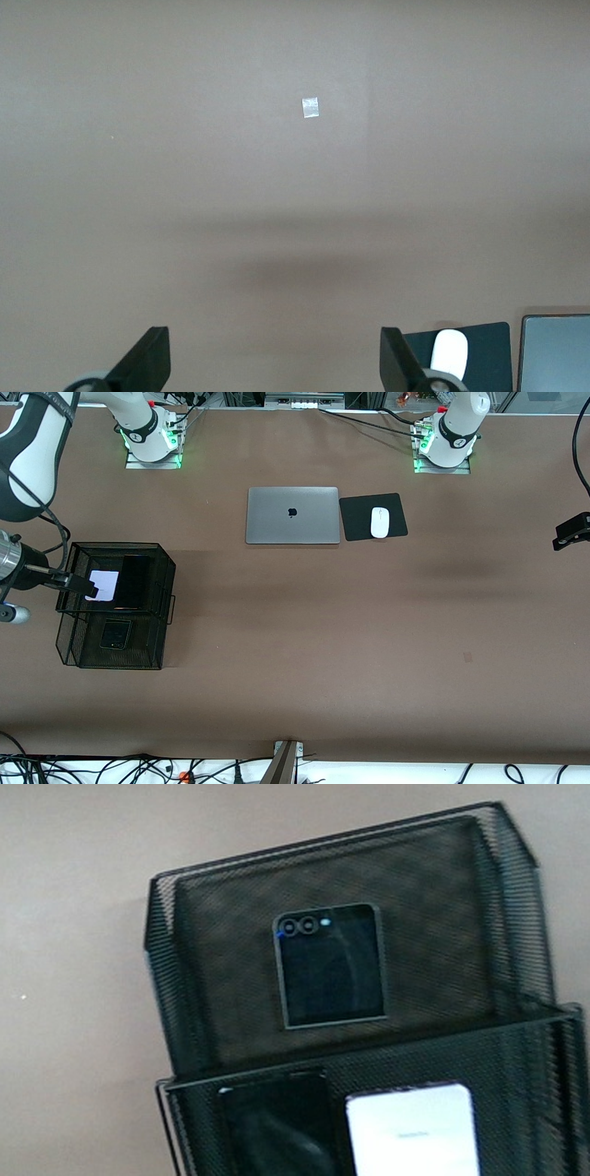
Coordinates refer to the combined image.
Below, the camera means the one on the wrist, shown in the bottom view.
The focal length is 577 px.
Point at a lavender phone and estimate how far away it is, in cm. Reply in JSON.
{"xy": [415, 1153], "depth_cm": 35.9}
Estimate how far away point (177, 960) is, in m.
0.434
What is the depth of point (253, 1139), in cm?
37.4
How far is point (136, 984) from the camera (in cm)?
50.5
